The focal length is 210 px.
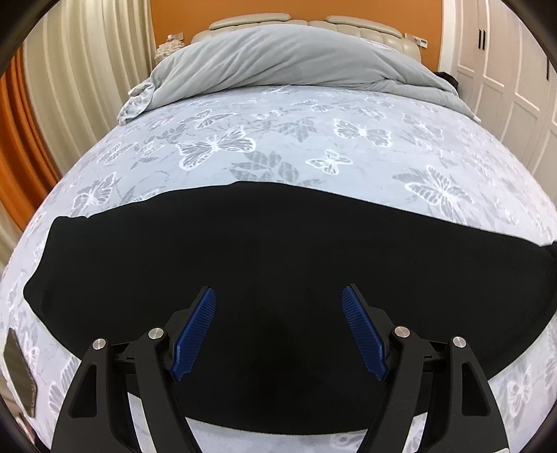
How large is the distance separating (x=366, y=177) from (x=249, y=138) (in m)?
0.220

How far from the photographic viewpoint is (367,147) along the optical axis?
0.335 meters

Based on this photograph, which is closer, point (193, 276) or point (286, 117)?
point (193, 276)

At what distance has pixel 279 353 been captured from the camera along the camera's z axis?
0.441 ft

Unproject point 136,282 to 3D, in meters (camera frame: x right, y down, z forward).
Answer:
(-0.133, 0.045, 0.165)

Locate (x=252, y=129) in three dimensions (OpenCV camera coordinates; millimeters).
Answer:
(-55, -208, 391)

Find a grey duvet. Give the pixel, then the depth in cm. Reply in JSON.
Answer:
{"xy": [296, 59], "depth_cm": 57.9}

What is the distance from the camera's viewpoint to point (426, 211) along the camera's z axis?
230 millimetres

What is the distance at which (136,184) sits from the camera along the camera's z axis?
0.295 m

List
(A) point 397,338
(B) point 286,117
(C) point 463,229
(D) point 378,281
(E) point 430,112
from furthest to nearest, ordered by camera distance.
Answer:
(E) point 430,112, (B) point 286,117, (C) point 463,229, (D) point 378,281, (A) point 397,338

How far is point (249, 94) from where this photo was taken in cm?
61.7

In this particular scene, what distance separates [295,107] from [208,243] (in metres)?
0.462

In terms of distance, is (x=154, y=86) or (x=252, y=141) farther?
(x=154, y=86)

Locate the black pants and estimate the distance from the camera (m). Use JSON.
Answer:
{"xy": [279, 251], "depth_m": 0.184}

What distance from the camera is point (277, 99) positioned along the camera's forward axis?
54.9 cm

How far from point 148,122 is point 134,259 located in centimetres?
59.7

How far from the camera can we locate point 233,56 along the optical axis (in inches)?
22.08

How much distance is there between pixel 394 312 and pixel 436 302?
47 mm

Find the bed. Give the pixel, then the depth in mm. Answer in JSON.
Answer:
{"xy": [348, 139], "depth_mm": 351}

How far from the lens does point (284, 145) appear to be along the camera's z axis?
0.339 meters
